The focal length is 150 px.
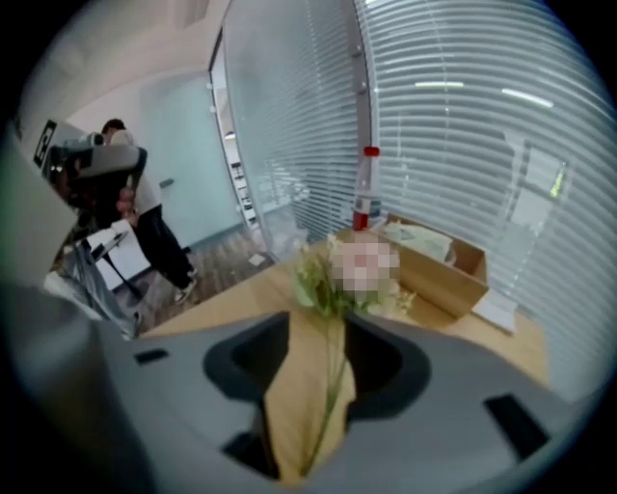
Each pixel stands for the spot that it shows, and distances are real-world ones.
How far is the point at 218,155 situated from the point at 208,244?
1311 millimetres

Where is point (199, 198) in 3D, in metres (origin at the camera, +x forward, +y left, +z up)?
(1.651, 1.515, 0.632)

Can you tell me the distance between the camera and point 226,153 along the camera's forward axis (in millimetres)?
1587

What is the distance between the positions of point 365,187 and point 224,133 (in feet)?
7.377

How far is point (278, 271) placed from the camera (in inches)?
11.96

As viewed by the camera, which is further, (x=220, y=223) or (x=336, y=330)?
(x=220, y=223)

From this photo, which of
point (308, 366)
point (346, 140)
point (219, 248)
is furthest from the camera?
point (219, 248)

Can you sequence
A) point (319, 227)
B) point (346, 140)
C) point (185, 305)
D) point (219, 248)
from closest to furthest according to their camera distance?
point (346, 140) < point (319, 227) < point (185, 305) < point (219, 248)

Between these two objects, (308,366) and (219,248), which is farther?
(219,248)

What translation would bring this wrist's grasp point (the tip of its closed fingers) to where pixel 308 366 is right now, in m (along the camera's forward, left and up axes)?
(0.043, -0.005, -0.099)

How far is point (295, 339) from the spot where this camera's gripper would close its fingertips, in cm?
11.4

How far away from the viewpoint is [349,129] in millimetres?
309

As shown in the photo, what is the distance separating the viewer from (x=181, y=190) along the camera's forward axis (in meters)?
1.461

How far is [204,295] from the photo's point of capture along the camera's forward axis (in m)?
1.209

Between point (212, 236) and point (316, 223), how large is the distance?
2068 millimetres

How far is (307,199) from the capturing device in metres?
0.592

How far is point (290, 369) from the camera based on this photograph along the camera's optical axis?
148 millimetres

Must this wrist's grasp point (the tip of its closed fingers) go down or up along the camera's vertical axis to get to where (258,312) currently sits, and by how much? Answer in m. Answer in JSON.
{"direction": "down", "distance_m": 0.063}

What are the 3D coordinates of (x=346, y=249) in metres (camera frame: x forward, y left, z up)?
(0.178, -0.046, -0.006)

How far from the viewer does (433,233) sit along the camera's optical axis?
0.716 ft

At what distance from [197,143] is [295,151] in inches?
71.68

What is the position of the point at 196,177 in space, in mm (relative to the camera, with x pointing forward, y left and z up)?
(1506, 1485, 880)

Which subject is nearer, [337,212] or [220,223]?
[337,212]

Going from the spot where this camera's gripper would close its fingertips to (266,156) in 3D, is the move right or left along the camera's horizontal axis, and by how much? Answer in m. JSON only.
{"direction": "left", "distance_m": 0.230}

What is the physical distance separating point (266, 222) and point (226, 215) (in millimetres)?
1257

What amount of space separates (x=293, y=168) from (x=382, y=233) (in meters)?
0.476

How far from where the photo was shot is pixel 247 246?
1.855 meters
